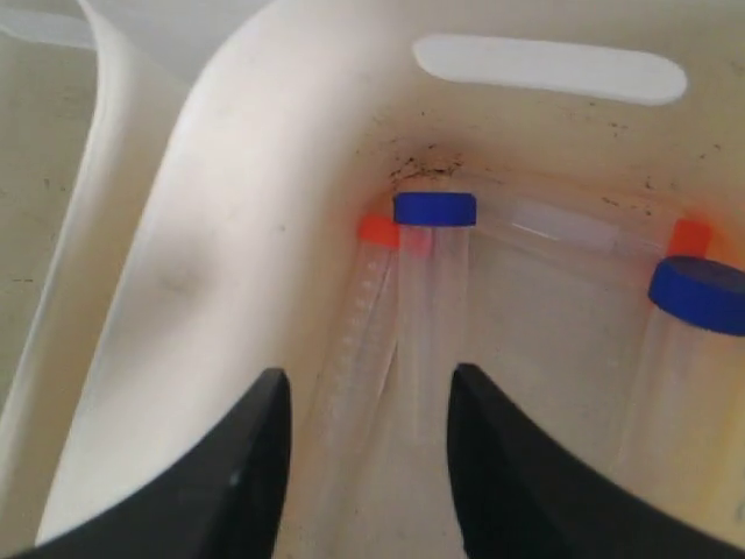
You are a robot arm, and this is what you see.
Please estimate the fingertips' distance from the orange-capped tube at (370, 281). (Unit: millimetres) Answer in a sentence.
Answer:
Measured at the fingertips, my distance to the orange-capped tube at (370, 281) is 159 millimetres.
would 80 millimetres of forward travel leave the gripper short of the blue-capped tube at (431, 292)
Answer:
yes
What lateral correction lines the TCP up with the blue-capped tube at (431, 292), in millimetres? Answer in a sentence.
Answer:
In the left-right direction, the blue-capped tube at (431, 292) is displaced from the claw by 30 millimetres right.
